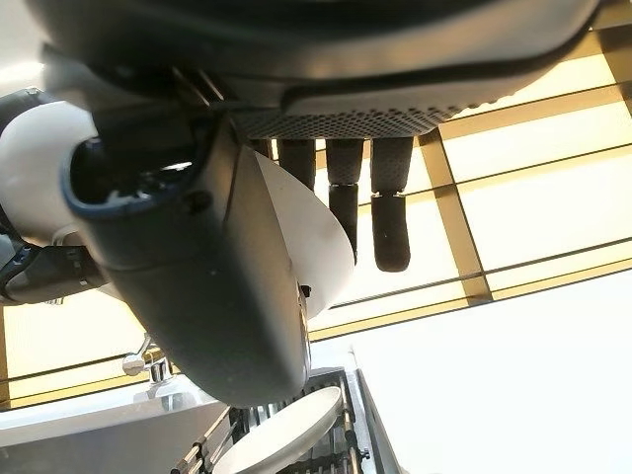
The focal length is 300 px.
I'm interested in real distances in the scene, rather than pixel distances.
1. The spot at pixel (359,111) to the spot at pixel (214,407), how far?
0.67 m
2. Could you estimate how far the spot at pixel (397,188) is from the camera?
0.14 m
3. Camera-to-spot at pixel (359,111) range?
0.07 m
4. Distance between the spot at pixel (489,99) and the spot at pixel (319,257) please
0.07 m
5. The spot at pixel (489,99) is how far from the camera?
0.06 m
